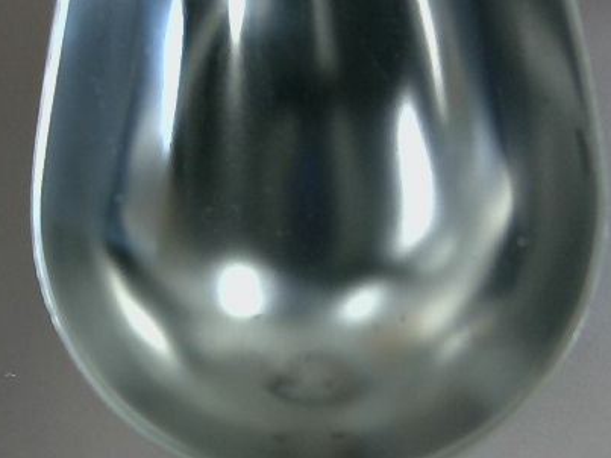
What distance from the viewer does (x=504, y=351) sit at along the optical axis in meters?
0.145

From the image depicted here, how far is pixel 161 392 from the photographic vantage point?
11.1cm

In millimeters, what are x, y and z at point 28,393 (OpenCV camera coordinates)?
(-159, 94, 390)

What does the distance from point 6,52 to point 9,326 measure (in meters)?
0.147

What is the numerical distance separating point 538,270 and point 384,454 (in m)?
0.078

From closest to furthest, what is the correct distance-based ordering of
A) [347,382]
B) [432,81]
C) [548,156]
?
[347,382] → [432,81] → [548,156]

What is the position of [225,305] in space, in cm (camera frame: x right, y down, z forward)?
(-1.3, 1.2, 11.1)

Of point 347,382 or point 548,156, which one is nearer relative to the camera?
point 347,382

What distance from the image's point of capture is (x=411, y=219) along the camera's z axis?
0.416 feet

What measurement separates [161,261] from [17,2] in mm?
258

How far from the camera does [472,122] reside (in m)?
0.126

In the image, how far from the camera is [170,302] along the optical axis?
0.366 ft

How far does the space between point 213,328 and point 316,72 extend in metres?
0.079

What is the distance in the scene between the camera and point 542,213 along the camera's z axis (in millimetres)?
148

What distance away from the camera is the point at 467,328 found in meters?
0.120

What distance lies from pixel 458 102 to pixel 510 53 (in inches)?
1.22

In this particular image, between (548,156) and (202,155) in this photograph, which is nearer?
(202,155)

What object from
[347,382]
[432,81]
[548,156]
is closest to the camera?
[347,382]

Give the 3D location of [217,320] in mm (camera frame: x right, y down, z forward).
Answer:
(-14, 14, 110)

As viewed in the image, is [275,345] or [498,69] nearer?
[275,345]

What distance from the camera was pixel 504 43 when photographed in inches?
5.83

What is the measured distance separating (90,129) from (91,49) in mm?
20

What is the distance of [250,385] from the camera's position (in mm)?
105
